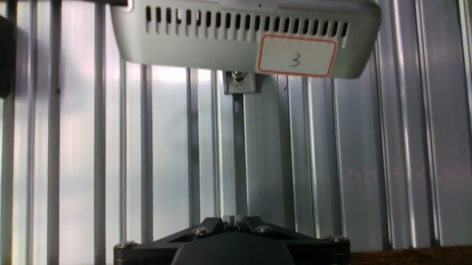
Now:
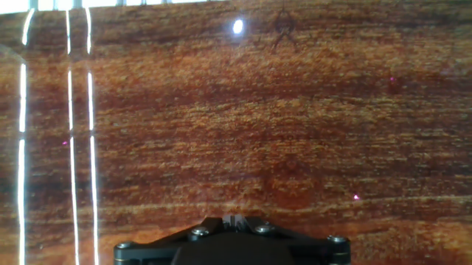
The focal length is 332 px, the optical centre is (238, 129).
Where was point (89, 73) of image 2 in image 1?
out of view
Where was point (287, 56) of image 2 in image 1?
out of view
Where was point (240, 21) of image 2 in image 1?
out of view
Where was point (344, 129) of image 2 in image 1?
out of view
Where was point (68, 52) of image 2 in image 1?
out of view
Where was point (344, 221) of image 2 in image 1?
out of view
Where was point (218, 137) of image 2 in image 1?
out of view
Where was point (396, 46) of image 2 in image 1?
out of view
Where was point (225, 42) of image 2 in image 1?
out of view
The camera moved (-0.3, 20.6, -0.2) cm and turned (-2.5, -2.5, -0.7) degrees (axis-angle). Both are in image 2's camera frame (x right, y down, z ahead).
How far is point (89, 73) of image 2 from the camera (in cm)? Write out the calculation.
In image 1: out of view, so can't triangulate
Depth by eye ≈ 28.6 cm
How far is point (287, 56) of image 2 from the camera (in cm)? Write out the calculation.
In image 1: out of view, so can't triangulate
Depth by eye ≈ 27.9 cm
